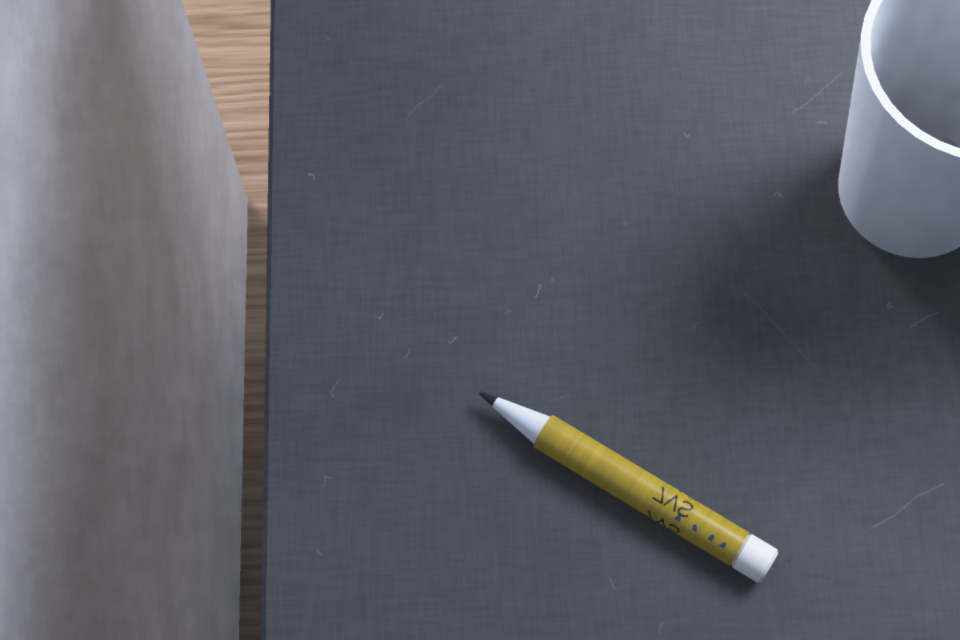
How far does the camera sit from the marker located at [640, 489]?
The depth is 56.2 cm.

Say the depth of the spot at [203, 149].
Estimated at 132.2 cm.

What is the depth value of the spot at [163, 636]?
108.5 cm from the camera.

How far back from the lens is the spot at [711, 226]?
61.4 cm or so.

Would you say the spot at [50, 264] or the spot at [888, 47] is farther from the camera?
Farther: the spot at [50, 264]

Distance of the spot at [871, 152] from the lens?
55.1 cm or so.

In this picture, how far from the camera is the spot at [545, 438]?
Maybe 57.0 cm.

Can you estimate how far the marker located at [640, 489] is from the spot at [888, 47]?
18.0 cm or so.

